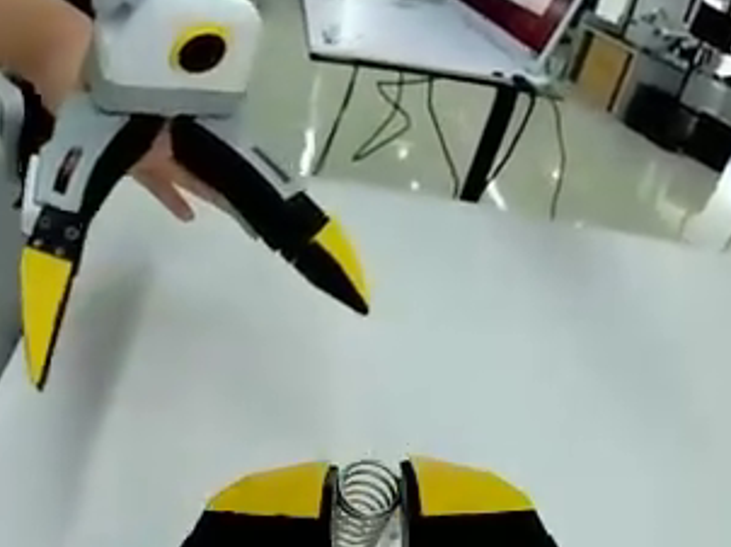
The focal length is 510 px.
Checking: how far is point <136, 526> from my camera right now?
21.4cm
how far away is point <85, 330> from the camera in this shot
30.2cm
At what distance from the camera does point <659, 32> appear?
412.0cm
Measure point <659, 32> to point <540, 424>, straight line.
533.9cm
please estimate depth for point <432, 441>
30.3cm
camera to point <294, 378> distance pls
32.0cm
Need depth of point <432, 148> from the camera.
260.1cm
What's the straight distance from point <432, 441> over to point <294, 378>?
9.5cm
